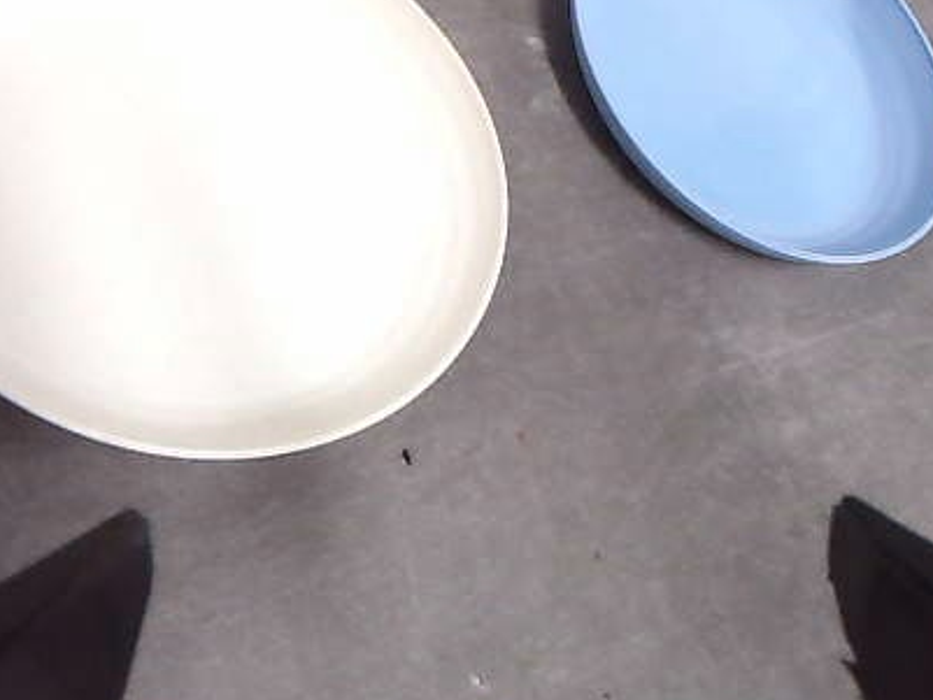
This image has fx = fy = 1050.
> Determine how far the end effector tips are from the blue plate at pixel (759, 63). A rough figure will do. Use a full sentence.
The distance from the fingertips to the blue plate at pixel (759, 63) is 406 mm.
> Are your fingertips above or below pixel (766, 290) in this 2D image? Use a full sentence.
In the 2D image, the fingertips are below pixel (766, 290).
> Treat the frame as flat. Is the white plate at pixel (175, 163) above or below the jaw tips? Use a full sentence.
In the frame, the white plate at pixel (175, 163) is above the jaw tips.
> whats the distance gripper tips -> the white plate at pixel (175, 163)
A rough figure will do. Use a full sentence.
The distance separating the white plate at pixel (175, 163) from the fingertips is 257 mm.
